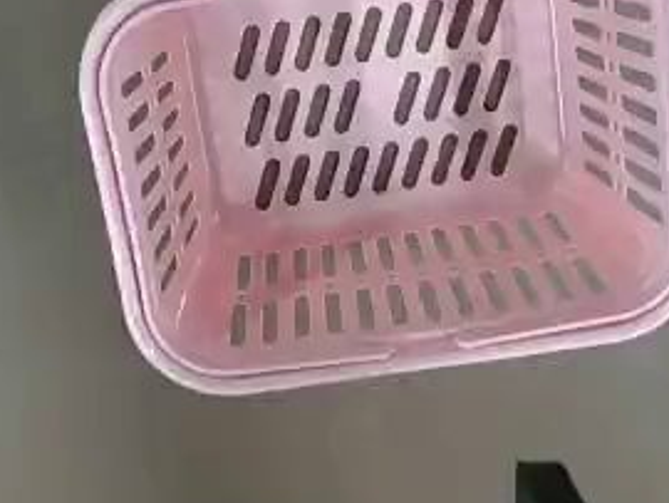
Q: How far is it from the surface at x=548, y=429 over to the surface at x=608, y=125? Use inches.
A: 8.9 inches
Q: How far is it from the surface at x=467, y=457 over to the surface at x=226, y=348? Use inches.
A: 9.6 inches
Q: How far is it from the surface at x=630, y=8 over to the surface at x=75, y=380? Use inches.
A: 16.2 inches
